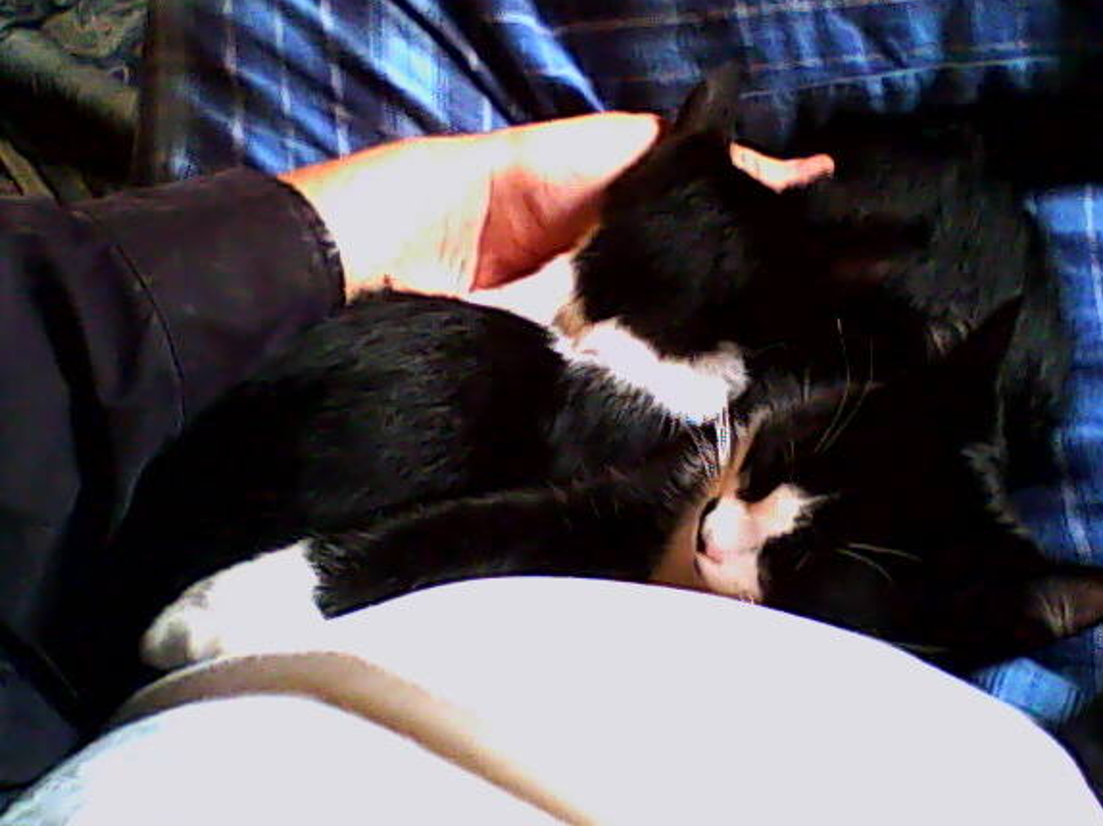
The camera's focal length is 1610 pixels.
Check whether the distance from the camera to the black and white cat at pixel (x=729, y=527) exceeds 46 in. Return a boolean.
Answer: false
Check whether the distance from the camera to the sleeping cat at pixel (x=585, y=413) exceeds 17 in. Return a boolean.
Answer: true
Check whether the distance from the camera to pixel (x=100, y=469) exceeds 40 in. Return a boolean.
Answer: false
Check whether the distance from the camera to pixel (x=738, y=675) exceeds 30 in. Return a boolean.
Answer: false
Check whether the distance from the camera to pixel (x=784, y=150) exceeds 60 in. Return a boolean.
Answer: false
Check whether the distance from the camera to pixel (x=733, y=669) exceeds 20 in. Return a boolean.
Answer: false
